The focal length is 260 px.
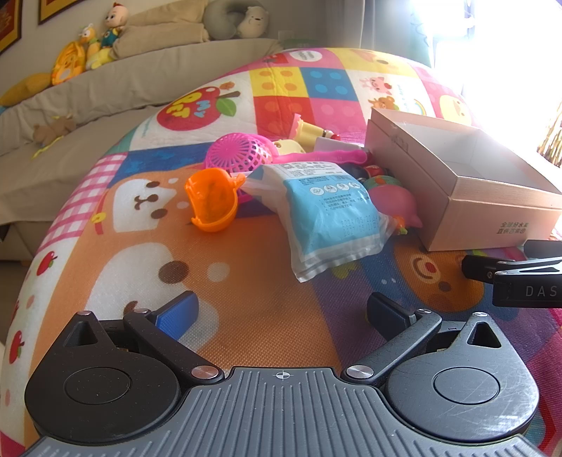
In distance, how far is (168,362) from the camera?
65mm

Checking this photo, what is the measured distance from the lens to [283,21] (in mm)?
1008

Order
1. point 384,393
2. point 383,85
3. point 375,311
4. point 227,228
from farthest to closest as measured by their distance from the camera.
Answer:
point 383,85, point 227,228, point 375,311, point 384,393

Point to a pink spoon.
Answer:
(327,156)

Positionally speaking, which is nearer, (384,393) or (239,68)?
(384,393)

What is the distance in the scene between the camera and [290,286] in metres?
0.167

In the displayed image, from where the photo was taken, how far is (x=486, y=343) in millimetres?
69

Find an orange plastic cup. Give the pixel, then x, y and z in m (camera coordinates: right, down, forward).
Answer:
(213, 200), at (-0.055, -0.025, 0.205)

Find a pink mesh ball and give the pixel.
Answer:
[242,155]

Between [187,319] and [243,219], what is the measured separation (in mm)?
113

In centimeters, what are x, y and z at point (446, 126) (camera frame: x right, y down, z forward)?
(24.4, -15.6, 30.8)

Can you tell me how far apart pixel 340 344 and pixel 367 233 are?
0.231 ft

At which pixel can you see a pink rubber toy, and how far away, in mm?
(400,206), 189 mm

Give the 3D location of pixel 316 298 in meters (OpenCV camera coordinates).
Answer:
(0.022, 0.041, 0.160)

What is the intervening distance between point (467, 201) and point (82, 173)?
81.1cm

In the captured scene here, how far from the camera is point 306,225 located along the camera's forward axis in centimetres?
15.0

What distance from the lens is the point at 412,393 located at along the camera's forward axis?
4.8cm

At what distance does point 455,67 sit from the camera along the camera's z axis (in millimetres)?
1966

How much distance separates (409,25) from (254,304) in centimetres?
163.3

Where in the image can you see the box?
[460, 176]

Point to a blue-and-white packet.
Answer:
(327, 214)

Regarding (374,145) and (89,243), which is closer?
(89,243)

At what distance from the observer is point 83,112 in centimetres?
93.6
